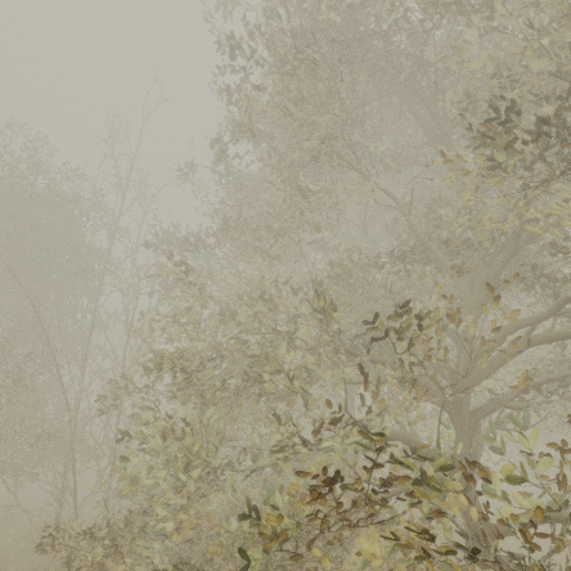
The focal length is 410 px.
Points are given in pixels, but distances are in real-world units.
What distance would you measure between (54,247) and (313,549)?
42.6ft

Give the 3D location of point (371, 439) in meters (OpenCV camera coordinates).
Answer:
(0.68, 1.18, 3.14)

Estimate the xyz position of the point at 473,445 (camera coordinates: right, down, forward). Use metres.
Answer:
(3.56, 2.99, 7.43)

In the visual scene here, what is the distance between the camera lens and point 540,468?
2.89 m

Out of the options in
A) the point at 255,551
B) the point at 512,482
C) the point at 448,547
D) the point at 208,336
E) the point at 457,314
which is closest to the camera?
the point at 448,547

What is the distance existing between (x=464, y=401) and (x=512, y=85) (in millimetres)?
5048

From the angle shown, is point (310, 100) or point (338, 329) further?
point (310, 100)

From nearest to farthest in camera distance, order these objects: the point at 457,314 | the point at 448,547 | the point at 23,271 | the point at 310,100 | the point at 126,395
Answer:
1. the point at 448,547
2. the point at 457,314
3. the point at 310,100
4. the point at 126,395
5. the point at 23,271

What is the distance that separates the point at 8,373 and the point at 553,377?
15.1 m

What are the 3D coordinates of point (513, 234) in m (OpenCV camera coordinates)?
(3.78, -0.84, 6.39)

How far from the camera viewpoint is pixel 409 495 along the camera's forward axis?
326cm

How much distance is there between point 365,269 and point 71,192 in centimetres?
1024

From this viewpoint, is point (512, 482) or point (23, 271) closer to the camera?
point (512, 482)

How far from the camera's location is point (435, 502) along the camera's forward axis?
4.16 metres

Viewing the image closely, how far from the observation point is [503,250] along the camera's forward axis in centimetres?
748

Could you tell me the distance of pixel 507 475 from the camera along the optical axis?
3127mm

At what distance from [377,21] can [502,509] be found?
23.4 ft

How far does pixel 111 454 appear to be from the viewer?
1194cm

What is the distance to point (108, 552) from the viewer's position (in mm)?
7609

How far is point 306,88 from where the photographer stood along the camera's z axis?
6.93m

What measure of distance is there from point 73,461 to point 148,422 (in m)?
6.81

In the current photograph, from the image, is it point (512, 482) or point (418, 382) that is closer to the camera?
point (512, 482)

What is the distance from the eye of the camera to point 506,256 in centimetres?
660
